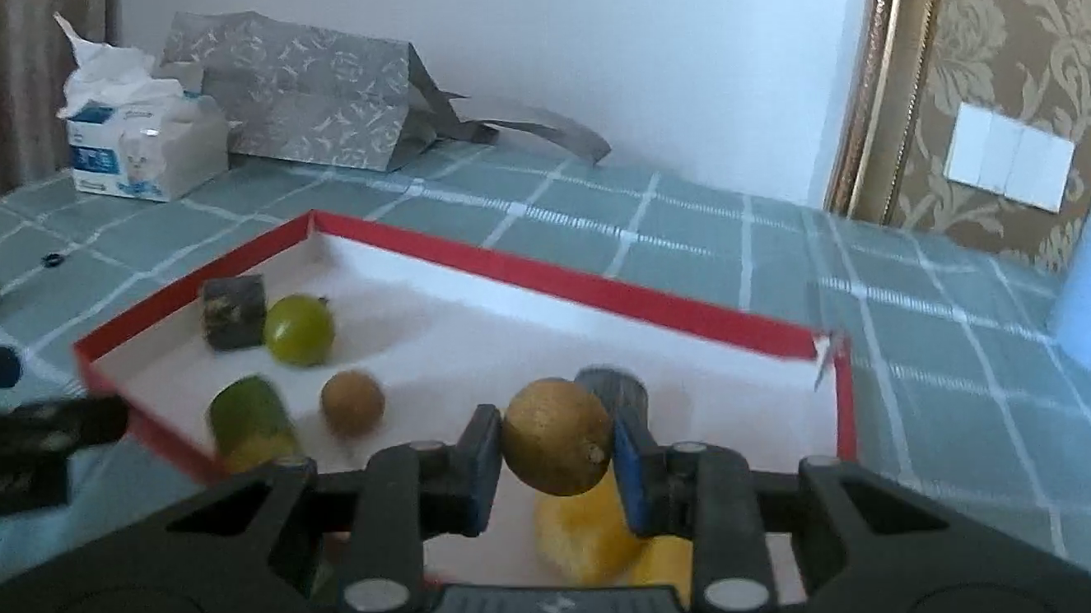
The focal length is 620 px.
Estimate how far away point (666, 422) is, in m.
0.272
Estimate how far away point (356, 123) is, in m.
0.517
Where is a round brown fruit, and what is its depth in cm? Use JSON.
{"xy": [557, 436], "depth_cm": 12.6}
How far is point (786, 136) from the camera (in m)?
0.719
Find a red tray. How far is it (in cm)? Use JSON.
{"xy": [575, 276], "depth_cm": 32.5}
